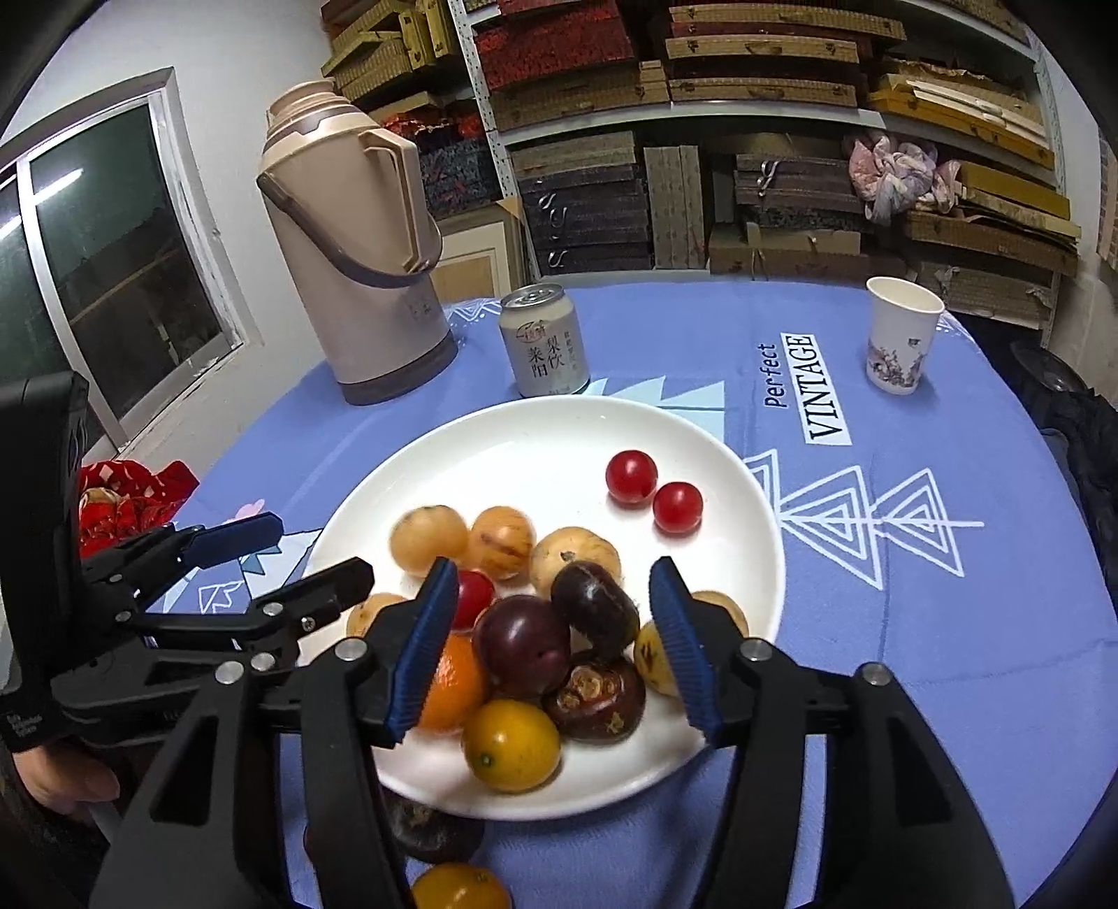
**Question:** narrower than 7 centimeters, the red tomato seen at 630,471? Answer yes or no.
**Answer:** Yes

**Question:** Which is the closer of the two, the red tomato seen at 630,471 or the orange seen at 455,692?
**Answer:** The orange

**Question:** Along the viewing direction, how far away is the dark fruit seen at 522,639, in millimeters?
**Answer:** 141 millimeters

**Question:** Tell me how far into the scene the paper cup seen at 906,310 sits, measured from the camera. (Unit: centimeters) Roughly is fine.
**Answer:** 22 centimeters

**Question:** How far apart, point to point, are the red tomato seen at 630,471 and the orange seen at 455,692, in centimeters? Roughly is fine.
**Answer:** 15 centimeters

